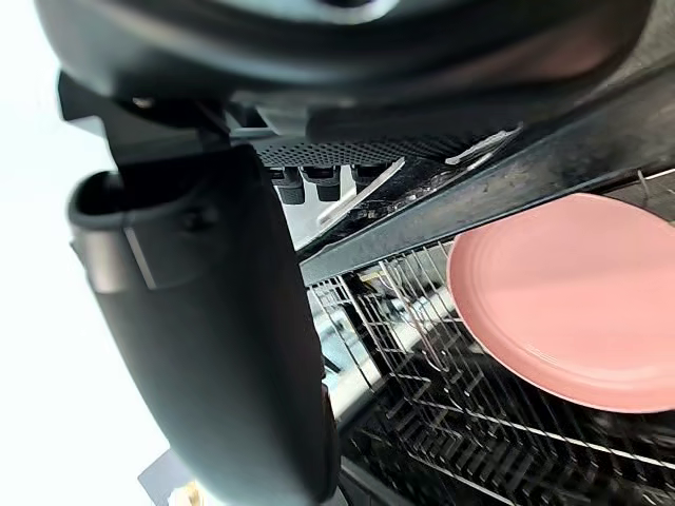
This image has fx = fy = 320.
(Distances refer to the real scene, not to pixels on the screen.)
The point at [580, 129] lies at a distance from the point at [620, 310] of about two hundred thirty-eight millimetres.
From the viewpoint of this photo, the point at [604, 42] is forty-six millimetres away.
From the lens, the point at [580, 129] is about eighty-three millimetres away.
